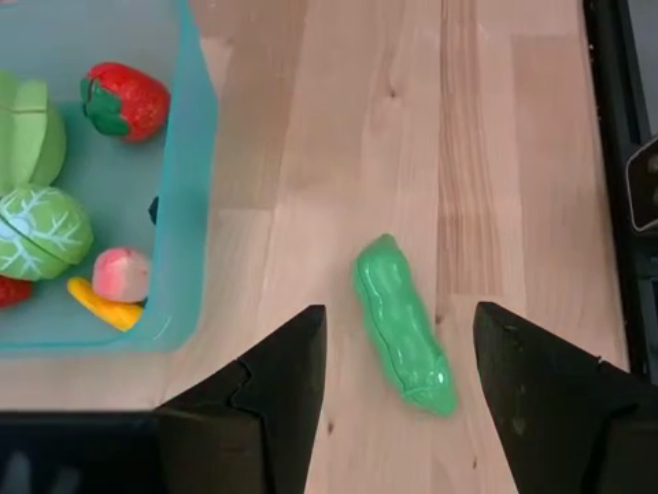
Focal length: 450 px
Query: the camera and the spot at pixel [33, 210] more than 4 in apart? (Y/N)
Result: Y
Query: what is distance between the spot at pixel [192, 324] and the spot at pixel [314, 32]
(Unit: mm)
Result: 210 mm
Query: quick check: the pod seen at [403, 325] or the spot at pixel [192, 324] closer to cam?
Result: the pod seen at [403, 325]
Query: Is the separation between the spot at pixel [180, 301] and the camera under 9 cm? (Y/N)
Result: N
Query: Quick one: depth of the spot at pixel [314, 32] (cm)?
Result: 30.5 cm
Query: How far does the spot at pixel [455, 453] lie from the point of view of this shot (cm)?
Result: 19.8 cm
